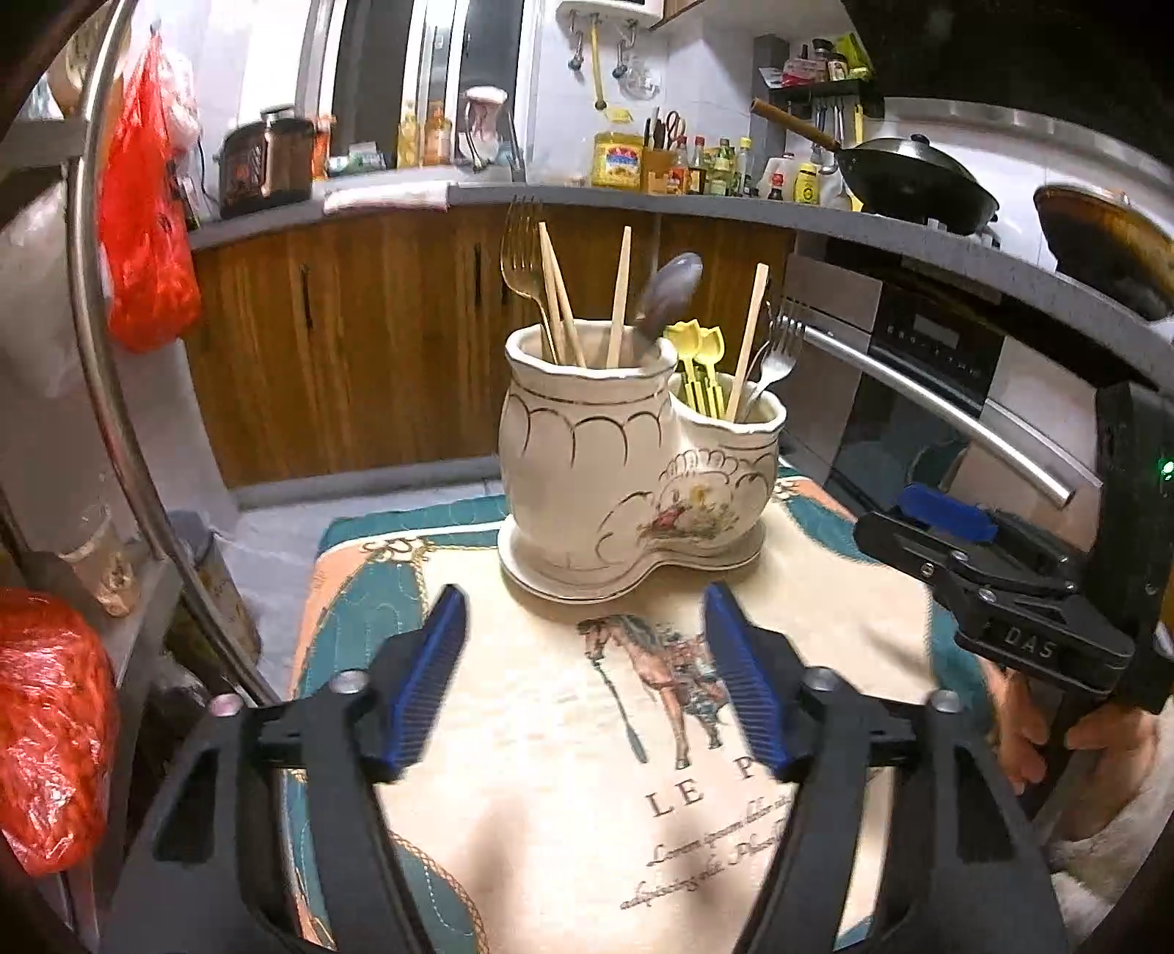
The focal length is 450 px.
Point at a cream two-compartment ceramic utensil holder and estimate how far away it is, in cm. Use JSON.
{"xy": [621, 485], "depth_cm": 21.3}
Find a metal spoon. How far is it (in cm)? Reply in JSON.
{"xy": [670, 289], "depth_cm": 21.2}
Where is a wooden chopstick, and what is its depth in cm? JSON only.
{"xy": [739, 379], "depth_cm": 27.9}
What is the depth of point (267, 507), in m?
1.07
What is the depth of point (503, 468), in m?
0.24
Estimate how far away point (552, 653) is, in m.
0.24
